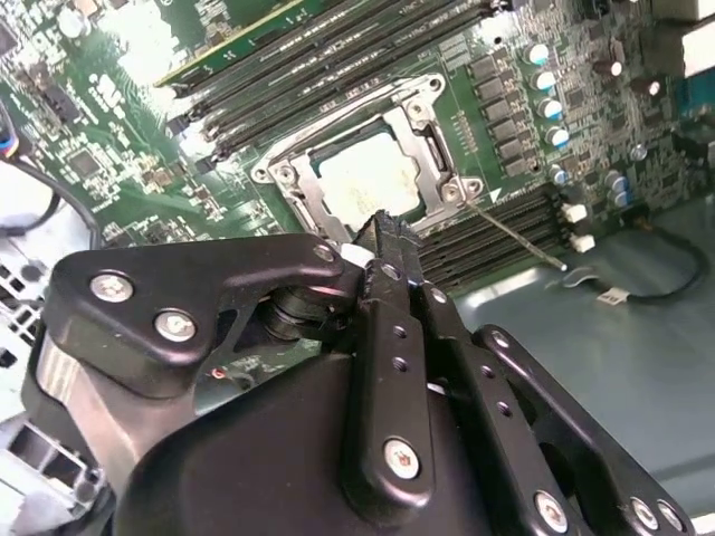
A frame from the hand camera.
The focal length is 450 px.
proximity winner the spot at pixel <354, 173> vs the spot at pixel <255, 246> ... the spot at pixel <255, 246>
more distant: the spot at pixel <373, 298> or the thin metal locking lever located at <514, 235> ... the thin metal locking lever located at <514, 235>
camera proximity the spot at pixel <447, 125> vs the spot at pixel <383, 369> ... the spot at pixel <383, 369>
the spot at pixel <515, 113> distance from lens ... 8 in
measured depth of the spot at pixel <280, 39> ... 7 in
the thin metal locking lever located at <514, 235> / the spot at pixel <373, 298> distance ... 6 in
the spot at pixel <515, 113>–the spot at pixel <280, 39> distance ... 4 in
